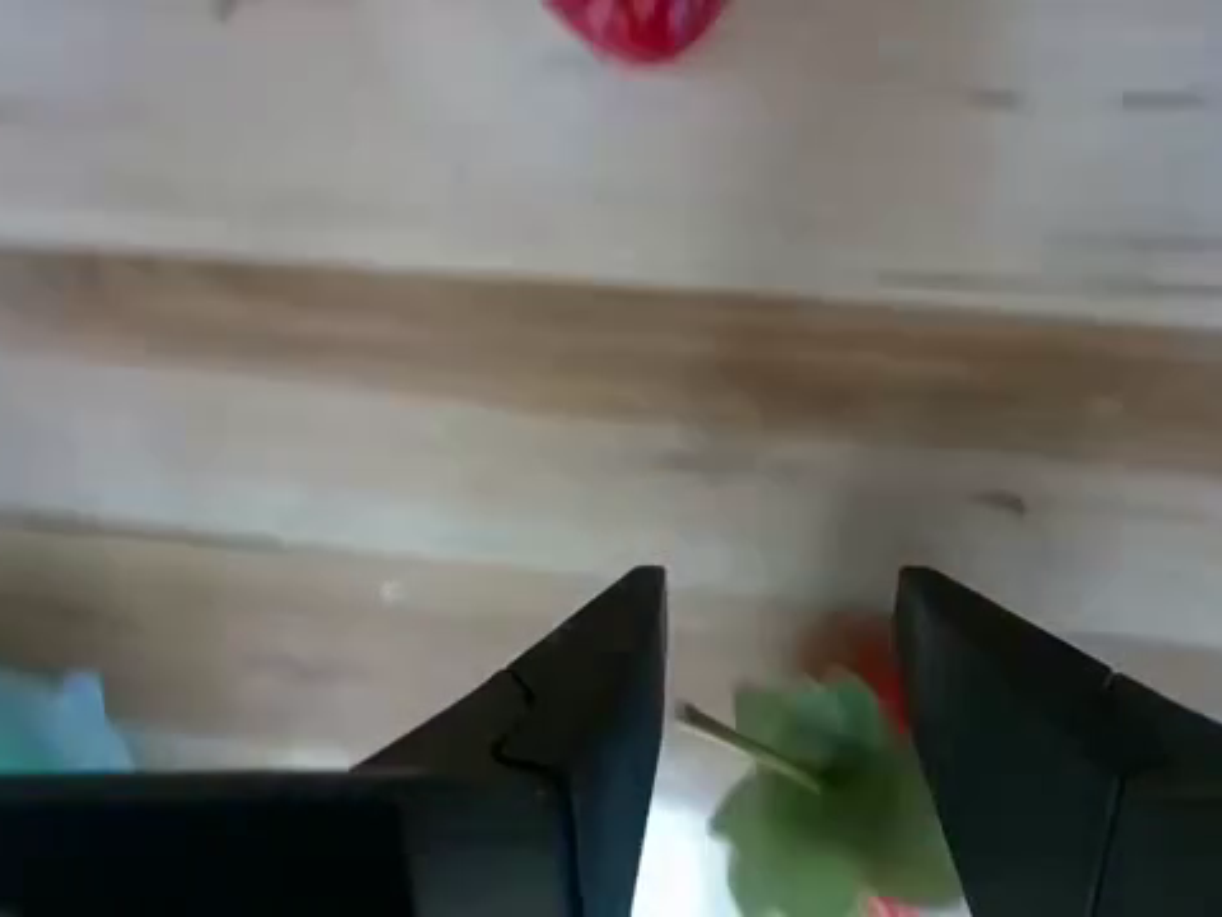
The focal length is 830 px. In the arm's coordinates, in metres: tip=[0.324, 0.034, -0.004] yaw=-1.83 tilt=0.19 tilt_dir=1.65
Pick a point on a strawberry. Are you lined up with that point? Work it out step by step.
Strawberry: at (823, 767)
Where the gripper would land: (805, 573)
Offset right in the image ≈ 0.004 m
Offset up in the image ≈ -0.027 m
Image right, in the arm's axes = (cos(yaw), sin(yaw)) = (cos(-1.83), sin(-1.83)) = (-0.256, -0.967)
Image up, in the arm's axes = (-sin(yaw), cos(yaw)) = (0.967, -0.256)
Move = offset right × image right + offset up × image up = 0.004 × (-0.256, -0.967) + (-0.027) × (0.967, -0.256) = (-0.027, 0.003) m
New position = tip + move = (0.324, 0.034) + (-0.027, 0.003) = (0.297, 0.037) m
Length of the move = √((-0.027)² + 0.003²) = 0.027 m
Lined up (within 0.02 m)? 0.027 ≥ 0.02, so no
